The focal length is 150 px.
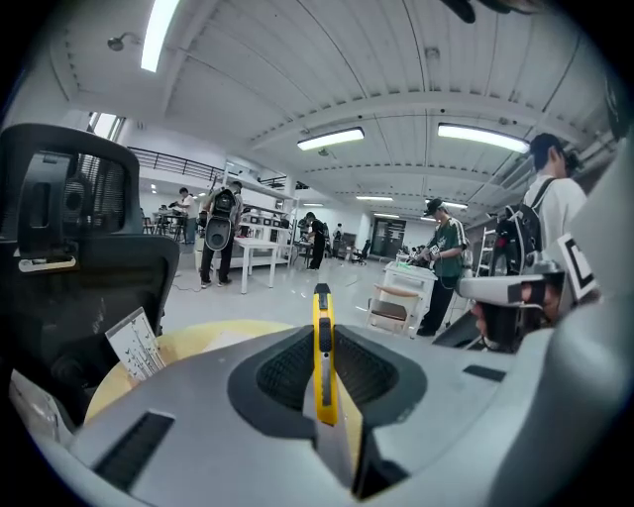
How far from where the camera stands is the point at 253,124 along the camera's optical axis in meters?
2.161

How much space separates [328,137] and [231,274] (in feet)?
9.459

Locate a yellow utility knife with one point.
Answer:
(323,342)

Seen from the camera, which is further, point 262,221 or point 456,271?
point 262,221

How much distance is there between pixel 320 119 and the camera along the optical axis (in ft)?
5.889

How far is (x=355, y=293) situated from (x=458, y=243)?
190.3cm

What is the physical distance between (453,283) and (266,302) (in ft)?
7.730

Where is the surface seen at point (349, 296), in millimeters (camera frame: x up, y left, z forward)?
(-770, -550, 2570)

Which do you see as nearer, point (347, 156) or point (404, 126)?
point (404, 126)

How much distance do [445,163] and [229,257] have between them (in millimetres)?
4343

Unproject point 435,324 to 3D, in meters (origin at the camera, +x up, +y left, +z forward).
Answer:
(-0.937, -1.541, 1.567)

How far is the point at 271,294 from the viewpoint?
7.183ft

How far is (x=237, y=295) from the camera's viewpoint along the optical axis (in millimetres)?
1913

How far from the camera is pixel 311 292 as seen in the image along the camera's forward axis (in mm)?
2511

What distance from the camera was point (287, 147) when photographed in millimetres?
2928

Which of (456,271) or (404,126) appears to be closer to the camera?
(456,271)

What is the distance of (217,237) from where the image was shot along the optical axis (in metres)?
1.842

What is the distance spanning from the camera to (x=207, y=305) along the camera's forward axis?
1.512m
